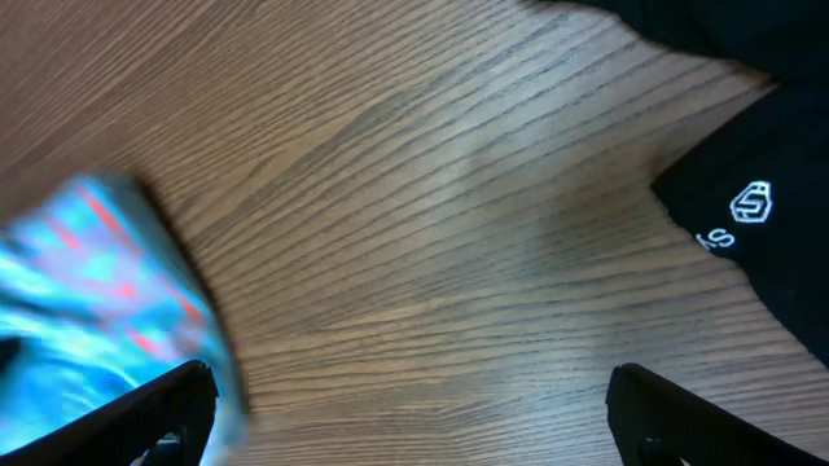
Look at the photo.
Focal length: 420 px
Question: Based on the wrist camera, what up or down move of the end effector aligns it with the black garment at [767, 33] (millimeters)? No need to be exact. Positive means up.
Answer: +74

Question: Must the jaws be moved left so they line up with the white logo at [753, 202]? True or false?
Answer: false

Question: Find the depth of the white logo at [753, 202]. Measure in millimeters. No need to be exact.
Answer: 176

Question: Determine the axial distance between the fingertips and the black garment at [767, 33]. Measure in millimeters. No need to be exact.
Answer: 112

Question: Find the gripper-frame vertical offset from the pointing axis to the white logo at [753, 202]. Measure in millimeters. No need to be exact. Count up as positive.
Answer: +9

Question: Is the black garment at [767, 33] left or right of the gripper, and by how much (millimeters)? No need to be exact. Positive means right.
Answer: +141

